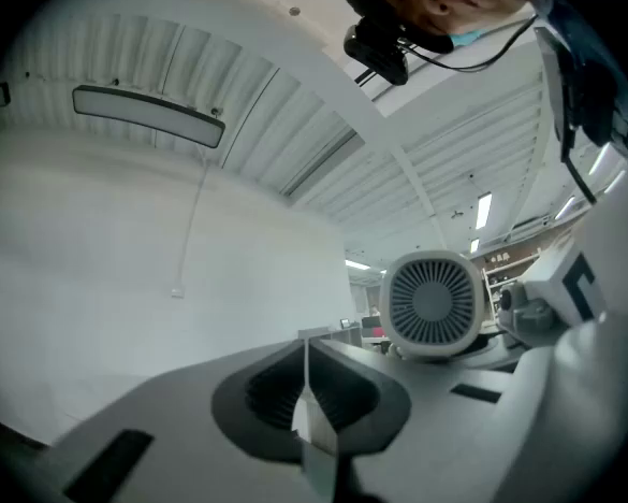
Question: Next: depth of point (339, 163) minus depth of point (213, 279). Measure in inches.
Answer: about 12.1 inches

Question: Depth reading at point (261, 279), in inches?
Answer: about 52.1 inches

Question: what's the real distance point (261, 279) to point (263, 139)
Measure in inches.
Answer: about 47.3 inches

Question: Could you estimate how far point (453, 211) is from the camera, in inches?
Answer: about 87.6 inches

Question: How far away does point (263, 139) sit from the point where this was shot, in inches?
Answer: about 46.8 inches

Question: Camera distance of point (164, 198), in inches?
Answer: about 37.6 inches

